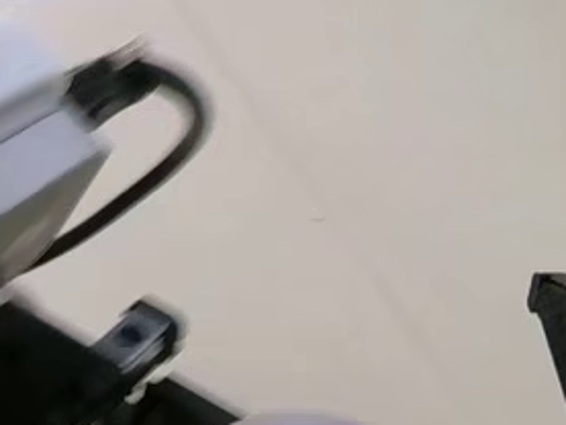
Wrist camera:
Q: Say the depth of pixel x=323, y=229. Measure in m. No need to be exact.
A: 0.44m
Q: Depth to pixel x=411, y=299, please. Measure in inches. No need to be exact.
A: 16in
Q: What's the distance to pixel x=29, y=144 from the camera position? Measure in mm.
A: 122mm
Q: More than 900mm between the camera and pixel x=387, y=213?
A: no
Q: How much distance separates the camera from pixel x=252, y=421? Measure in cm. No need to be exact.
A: 13cm
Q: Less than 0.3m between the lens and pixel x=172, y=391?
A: yes
